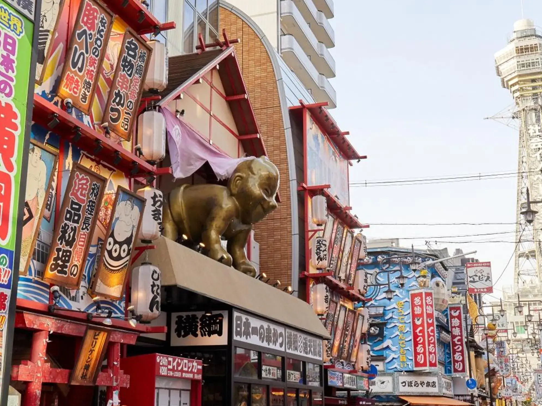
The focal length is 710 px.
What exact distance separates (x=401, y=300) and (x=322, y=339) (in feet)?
74.6

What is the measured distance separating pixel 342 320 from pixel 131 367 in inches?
640

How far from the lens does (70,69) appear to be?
12.2 metres

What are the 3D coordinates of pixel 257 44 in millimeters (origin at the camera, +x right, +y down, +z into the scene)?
(-519, -5923, 26448)

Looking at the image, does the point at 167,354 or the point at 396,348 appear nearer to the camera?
the point at 167,354

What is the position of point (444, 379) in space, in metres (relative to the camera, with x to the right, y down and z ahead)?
(10.84, 11.11, 45.10)

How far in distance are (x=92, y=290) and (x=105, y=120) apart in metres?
3.22

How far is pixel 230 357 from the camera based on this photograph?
1631cm

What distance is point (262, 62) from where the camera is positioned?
2634 centimetres

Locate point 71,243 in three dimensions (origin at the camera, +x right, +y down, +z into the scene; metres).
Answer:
(-3.39, 0.70, 11.86)

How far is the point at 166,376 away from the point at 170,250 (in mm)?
2646

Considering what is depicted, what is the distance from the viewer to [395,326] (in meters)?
45.2

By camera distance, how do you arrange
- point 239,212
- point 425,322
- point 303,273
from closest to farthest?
point 239,212
point 303,273
point 425,322

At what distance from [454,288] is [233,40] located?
4463 centimetres

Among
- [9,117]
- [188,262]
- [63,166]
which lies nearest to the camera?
[9,117]

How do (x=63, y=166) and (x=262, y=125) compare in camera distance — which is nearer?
(x=63, y=166)

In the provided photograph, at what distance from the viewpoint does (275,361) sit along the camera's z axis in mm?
19401

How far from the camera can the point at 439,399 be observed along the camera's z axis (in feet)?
142

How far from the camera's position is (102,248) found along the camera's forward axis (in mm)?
12743

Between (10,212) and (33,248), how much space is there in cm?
190

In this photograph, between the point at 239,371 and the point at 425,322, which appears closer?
the point at 239,371

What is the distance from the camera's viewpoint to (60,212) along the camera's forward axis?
38.2 feet

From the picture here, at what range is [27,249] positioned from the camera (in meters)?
11.0
